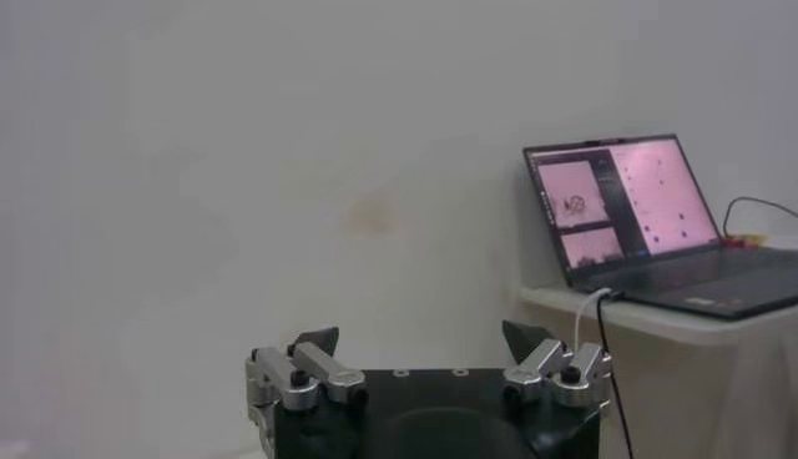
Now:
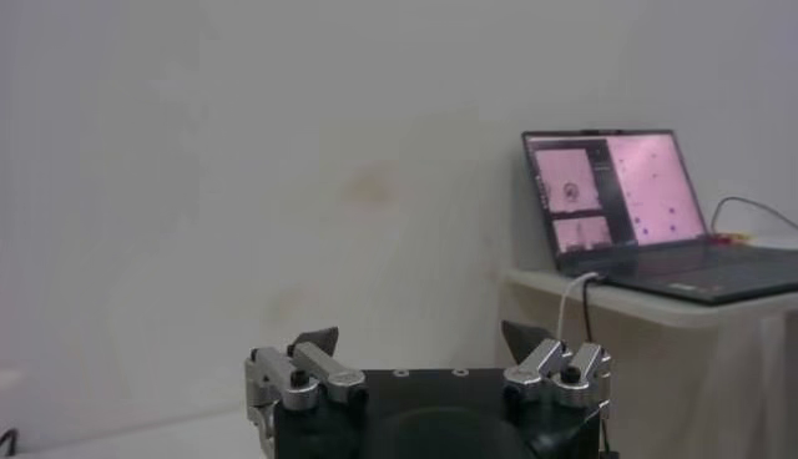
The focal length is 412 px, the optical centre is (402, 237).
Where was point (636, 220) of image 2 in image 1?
[646, 228]
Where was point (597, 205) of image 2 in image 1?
[605, 216]
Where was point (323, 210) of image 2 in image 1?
[328, 240]
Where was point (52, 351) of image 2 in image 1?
[64, 401]
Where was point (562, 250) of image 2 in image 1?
[573, 265]
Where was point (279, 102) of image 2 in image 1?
[278, 137]
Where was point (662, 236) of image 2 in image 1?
[674, 243]
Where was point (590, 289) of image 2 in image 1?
[604, 307]
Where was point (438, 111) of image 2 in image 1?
[437, 134]
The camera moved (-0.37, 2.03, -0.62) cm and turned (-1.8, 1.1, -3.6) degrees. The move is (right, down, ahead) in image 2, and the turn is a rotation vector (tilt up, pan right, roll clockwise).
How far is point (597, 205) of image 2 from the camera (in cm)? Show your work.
In image 1: (605, 216)
Lens distortion: small
With the camera's turn undone = (605, 216) rotated by (1.8, -1.1, 3.6) degrees = (597, 216)
Parallax in y = 216 − 205 = 11 px
Pixels from centre = 216 − 237 = -21 px
Depth = (focal length × move down − pixels from centre × move ahead) / parallax = (412 × 2.03 − (-21) × (-0.62)) / 11 = (836.36 − 13.02) / 11 = 823.34 / 11 = 74.8 cm
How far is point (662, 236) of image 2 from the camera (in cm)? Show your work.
In image 1: (674, 243)
Lens distortion: small
With the camera's turn undone = (674, 243) rotated by (1.8, -1.1, 3.6) degrees = (662, 247)
Parallax in y = 247 − 236 = 11 px
Pixels from centre = 247 − 237 = 10 px
Depth = (focal length × move down − pixels from centre × move ahead) / parallax = (412 × 2.03 − 10 × (-0.62)) / 11 = (836.36 − (-6.2)) / 11 = 842.56 / 11 = 76.6 cm
